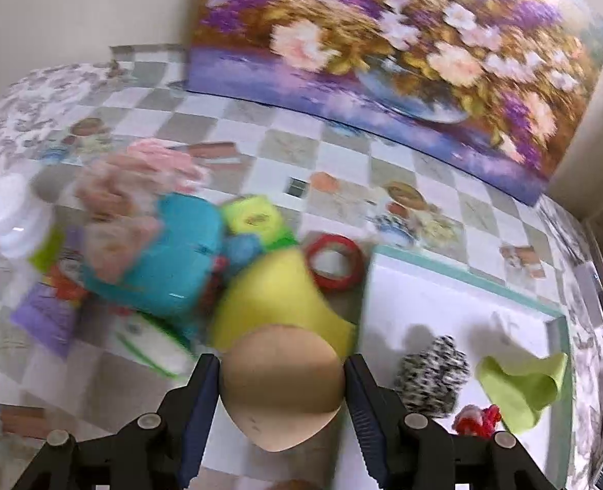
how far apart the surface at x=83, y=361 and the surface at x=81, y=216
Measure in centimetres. around 15.2 centimetres
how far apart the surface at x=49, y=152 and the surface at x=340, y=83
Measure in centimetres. around 39.9 centimetres
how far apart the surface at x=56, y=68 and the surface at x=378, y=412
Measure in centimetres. around 77.7 centimetres
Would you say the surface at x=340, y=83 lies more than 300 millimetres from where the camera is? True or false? true
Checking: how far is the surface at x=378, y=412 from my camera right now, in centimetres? around 7.9 centimetres
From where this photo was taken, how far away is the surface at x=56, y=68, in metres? around 0.435 metres
